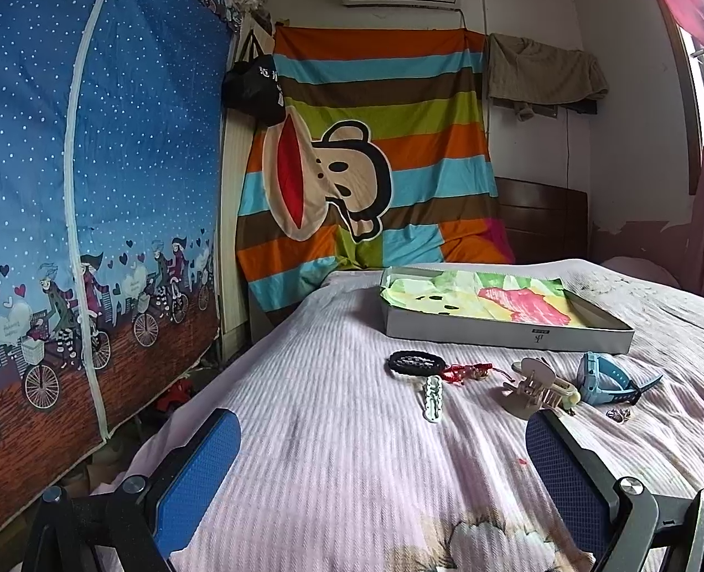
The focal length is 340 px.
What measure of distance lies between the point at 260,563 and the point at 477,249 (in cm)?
149.4

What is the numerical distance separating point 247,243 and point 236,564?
1.486m

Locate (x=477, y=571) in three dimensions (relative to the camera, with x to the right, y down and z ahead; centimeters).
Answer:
(5.6, 13.1, 10.8)

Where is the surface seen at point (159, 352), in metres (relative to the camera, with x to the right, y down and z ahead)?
(-0.566, 0.179, 0.862)

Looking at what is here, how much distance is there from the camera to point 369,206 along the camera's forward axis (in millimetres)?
1647

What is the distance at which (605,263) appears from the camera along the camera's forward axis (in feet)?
3.967

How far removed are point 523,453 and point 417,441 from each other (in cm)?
7.3

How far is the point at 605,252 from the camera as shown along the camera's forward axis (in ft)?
5.078

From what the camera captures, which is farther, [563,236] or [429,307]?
[563,236]

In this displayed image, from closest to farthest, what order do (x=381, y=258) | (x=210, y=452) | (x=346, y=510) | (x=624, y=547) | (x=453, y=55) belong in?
(x=624, y=547), (x=210, y=452), (x=346, y=510), (x=381, y=258), (x=453, y=55)

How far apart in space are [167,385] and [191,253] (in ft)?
1.387

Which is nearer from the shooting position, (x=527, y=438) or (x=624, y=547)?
(x=624, y=547)

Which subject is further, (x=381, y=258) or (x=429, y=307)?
(x=381, y=258)

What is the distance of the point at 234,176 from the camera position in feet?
4.625

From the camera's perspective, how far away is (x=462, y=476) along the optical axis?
0.559 feet

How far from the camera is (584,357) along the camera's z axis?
0.292m

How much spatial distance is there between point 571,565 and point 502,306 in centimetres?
45.7

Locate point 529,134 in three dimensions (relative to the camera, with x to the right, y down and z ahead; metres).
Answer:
(1.041, -0.940, 1.700)

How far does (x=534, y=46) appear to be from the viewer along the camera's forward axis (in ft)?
4.864

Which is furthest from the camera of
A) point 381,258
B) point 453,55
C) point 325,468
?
point 453,55

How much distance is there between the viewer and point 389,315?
0.368 m

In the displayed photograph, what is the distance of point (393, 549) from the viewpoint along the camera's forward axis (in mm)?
121

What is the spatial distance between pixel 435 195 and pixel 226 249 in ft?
3.351
